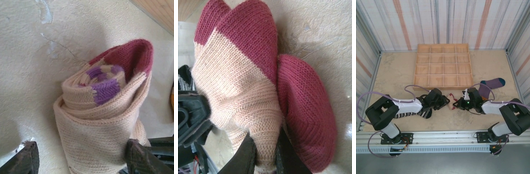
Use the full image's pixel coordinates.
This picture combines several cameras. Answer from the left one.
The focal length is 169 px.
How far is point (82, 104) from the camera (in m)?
0.09
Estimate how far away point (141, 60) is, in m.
0.10
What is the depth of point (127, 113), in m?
0.08
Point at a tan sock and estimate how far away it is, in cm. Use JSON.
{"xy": [98, 130], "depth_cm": 8.2}
